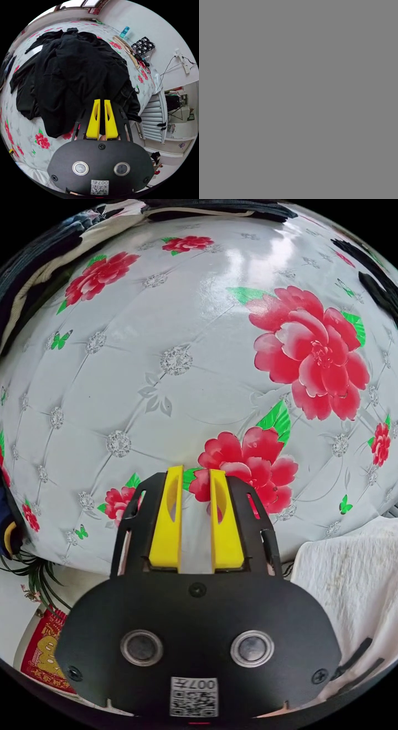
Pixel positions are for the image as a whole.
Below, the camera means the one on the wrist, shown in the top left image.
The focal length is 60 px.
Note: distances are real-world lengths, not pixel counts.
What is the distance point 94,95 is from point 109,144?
16.2 centimetres

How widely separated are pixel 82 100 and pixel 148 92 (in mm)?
548

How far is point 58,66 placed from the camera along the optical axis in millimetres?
171

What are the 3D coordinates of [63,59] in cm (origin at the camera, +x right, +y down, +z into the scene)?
(-13.9, -16.6, 17.1)

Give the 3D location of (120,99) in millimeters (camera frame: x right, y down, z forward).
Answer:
(81, -4, 218)

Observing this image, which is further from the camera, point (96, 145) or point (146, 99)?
point (146, 99)

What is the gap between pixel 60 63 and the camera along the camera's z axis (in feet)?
0.56

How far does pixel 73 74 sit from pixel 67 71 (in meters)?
0.03

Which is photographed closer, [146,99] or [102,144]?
[102,144]

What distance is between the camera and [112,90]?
216mm

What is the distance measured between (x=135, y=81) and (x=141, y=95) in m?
0.12

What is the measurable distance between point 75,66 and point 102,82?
0.12 meters

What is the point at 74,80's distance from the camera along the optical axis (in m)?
0.19

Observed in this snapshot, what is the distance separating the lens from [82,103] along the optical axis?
202 mm

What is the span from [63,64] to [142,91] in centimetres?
51.2

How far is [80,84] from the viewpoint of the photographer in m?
0.19

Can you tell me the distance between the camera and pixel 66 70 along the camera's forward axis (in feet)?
0.59

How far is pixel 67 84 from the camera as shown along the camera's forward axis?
18.5 centimetres

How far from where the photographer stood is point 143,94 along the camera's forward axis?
363mm

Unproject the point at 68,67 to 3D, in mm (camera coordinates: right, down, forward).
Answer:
(-116, -125, 181)
